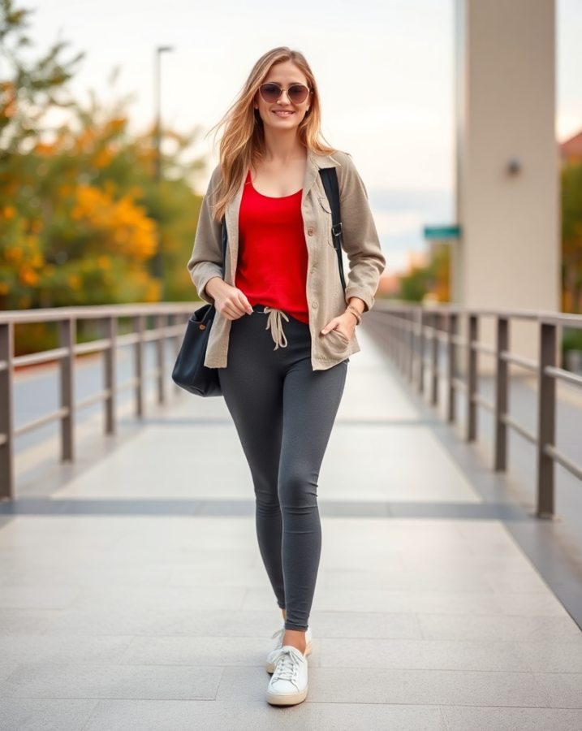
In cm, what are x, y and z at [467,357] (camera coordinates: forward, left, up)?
(777, -139, 6)

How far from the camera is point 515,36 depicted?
563 inches

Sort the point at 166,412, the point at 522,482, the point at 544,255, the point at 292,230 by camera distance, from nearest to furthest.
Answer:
the point at 292,230
the point at 522,482
the point at 166,412
the point at 544,255

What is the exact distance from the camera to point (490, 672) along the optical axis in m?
2.86

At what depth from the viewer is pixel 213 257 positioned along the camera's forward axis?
285 cm

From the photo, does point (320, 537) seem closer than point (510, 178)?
Yes

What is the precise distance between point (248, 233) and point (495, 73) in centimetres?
1261

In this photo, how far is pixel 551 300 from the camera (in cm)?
1437

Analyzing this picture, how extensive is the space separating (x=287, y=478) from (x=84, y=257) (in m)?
20.4

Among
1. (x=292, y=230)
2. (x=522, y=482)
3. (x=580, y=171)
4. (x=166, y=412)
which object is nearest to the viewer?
(x=292, y=230)

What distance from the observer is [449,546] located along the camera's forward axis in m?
4.34

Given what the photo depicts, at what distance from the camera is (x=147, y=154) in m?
32.2

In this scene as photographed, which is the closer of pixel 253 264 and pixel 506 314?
pixel 253 264

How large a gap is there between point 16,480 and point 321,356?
12.5 ft

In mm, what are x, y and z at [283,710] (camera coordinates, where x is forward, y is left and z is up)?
(2576, 19, -898)

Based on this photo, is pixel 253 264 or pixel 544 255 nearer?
pixel 253 264

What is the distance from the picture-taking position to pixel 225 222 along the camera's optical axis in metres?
2.71

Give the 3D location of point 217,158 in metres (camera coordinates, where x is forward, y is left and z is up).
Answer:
(2.81, 0.21, 0.59)

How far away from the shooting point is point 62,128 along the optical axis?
16516 millimetres

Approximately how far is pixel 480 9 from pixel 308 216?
12864 mm

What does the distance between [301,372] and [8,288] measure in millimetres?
15946

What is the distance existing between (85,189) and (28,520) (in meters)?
18.1

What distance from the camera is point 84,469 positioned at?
632cm
